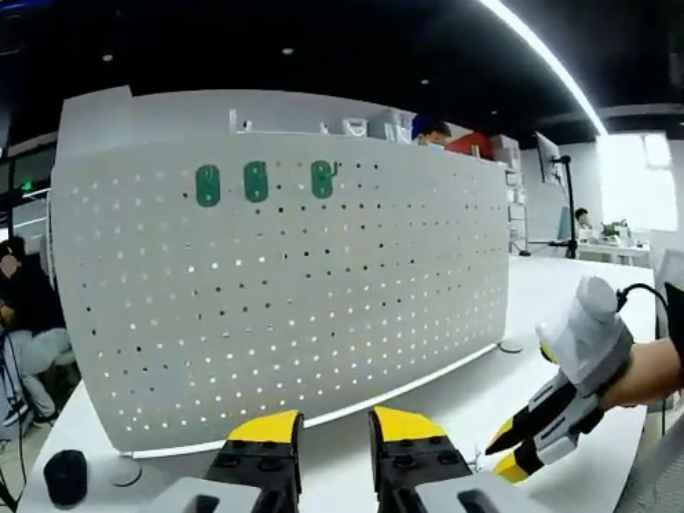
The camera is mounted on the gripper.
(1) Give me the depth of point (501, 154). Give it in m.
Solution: Around 4.20m
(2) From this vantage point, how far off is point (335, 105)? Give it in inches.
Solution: Around 121in
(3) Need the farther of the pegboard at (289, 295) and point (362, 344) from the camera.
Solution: Point (362, 344)
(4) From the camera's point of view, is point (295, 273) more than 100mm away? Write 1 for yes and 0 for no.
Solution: 1
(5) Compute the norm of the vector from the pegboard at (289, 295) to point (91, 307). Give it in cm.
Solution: Around 23cm
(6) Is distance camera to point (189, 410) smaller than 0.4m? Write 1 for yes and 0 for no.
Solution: 1
